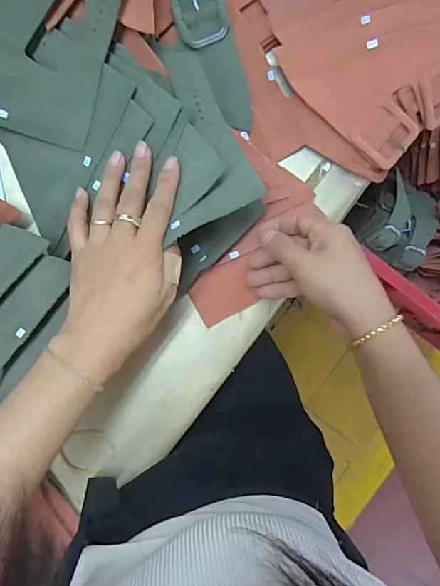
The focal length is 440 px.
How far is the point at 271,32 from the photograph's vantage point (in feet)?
1.253

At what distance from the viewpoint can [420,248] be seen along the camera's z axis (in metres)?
0.674

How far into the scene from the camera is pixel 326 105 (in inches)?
15.28

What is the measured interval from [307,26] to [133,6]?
14.8 centimetres

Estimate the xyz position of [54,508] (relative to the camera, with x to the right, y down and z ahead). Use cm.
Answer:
(-15.5, 20.1, 40.6)

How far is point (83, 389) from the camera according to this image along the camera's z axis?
11.98 inches

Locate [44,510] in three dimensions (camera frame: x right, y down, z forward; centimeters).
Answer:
(-16.2, 20.1, 40.1)

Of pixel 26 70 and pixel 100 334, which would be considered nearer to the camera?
pixel 100 334

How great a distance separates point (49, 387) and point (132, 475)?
0.551ft

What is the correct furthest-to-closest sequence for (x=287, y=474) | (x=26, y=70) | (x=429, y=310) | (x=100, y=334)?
(x=429, y=310), (x=287, y=474), (x=26, y=70), (x=100, y=334)

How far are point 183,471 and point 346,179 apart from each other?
0.313 m

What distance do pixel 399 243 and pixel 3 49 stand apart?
0.557m

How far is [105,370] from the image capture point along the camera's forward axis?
0.313 m

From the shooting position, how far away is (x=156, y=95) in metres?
0.344

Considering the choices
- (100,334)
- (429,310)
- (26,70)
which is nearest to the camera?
(100,334)

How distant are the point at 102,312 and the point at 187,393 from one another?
0.141 metres

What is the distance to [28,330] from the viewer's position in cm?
37.0

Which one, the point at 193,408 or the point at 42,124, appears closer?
the point at 42,124

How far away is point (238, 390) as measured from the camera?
1.408 feet

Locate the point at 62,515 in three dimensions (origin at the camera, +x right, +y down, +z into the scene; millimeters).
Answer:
(-149, 210, 411)

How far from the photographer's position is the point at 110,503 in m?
0.381

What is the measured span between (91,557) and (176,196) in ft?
0.969

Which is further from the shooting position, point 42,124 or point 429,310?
point 429,310
